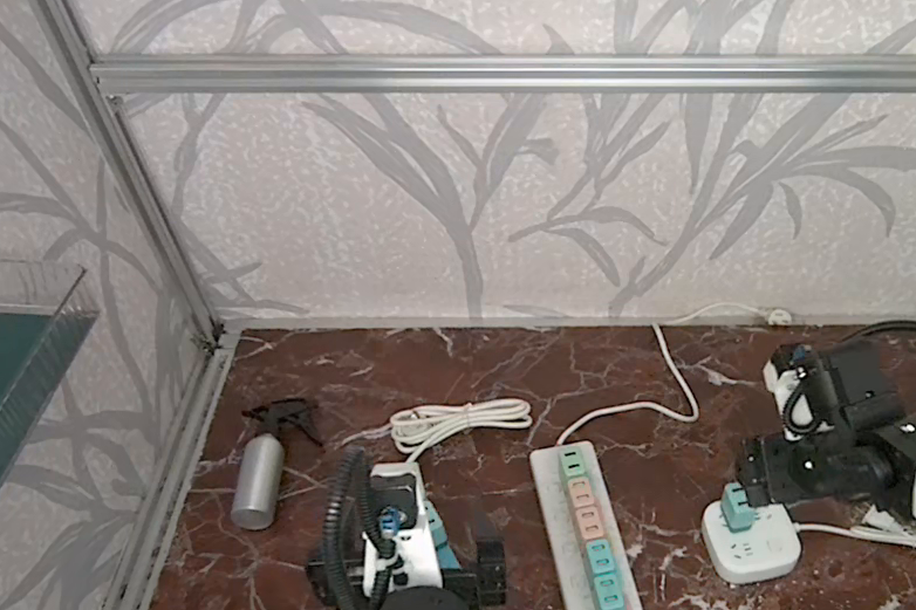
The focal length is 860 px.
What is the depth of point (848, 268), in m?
1.24
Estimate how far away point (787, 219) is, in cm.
116.9
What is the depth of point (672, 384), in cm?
117.2
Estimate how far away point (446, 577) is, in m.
0.60
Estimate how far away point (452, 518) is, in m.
1.05
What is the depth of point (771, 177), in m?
1.11
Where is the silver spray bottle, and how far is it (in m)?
(255, 495), 1.024 m
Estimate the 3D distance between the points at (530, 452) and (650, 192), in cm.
37.4
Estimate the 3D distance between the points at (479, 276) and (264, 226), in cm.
29.6
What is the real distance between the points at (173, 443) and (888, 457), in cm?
95.4
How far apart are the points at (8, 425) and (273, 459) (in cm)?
40.8
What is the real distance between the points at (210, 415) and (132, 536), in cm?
18.3
